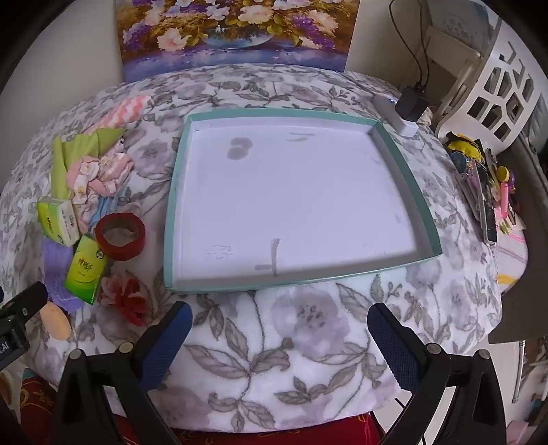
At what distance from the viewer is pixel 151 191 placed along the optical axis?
21.2cm

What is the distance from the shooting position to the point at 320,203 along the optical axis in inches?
8.85

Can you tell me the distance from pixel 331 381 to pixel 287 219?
0.16 meters

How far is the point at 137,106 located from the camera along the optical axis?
170 millimetres

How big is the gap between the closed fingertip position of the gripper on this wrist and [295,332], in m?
0.06

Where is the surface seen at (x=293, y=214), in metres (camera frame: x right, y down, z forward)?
(0.016, -0.028, 0.215)

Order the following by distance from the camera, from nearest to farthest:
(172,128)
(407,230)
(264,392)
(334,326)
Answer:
(264,392) → (334,326) → (407,230) → (172,128)

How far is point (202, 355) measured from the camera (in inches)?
6.11

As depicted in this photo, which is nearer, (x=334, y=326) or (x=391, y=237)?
(x=334, y=326)

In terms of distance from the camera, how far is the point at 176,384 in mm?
139

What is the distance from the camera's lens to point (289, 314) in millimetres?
179

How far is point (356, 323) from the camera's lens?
0.18 metres

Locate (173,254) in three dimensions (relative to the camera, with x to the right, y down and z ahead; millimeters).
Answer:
(-97, 12, 179)

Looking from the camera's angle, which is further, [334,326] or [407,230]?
[407,230]

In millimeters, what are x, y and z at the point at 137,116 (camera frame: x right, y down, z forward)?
(-171, -153, 181)

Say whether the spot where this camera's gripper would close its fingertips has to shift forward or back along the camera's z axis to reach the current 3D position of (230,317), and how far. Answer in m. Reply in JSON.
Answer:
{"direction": "forward", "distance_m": 0.043}

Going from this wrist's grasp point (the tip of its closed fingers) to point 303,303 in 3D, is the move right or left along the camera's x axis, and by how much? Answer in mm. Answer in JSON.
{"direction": "right", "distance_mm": 23}

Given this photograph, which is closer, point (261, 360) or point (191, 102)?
point (261, 360)

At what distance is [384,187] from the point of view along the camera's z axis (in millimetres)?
248

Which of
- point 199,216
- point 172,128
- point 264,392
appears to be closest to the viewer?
point 264,392

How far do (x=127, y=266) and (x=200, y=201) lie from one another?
0.10 m

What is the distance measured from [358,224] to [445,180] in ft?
0.83

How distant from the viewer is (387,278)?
0.662 ft

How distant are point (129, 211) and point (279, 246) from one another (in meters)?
0.18

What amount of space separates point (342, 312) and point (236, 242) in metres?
0.12

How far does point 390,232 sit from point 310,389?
189 millimetres

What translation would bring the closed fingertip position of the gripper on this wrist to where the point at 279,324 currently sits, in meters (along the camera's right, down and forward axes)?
(0.001, 0.036, 0.045)
